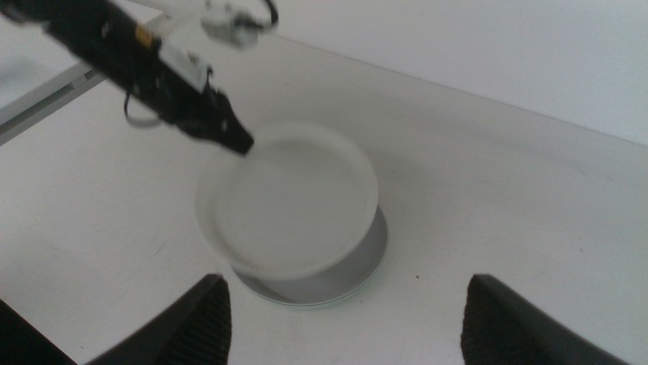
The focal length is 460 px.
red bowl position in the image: not in this picture
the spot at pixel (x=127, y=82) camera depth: 39.2 centimetres
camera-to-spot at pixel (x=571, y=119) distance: 64.9 centimetres
